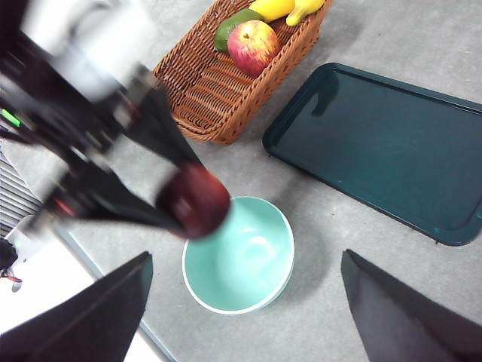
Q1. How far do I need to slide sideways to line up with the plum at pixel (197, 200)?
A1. It's 3.4 cm left.

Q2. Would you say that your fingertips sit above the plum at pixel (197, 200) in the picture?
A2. No.

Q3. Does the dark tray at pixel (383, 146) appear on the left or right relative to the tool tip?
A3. Right for the dark tray at pixel (383, 146).

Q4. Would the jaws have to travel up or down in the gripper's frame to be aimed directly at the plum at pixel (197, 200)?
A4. Go down.

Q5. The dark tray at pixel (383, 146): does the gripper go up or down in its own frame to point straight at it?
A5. It's down.

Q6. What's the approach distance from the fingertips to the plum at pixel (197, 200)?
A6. Looks like 10.6 cm.

